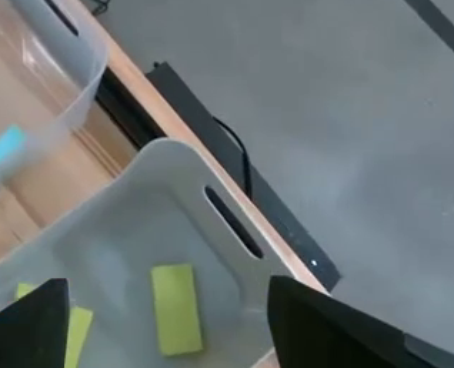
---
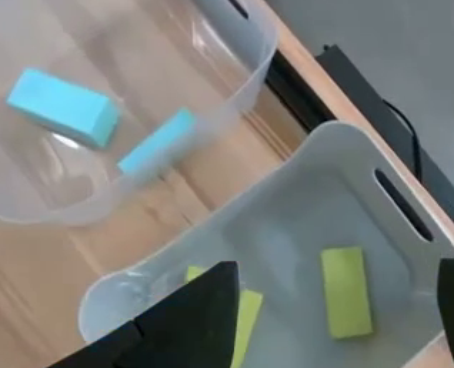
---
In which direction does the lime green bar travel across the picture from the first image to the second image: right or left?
Right.
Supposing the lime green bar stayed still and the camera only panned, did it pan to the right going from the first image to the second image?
No.
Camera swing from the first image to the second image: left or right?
Left.
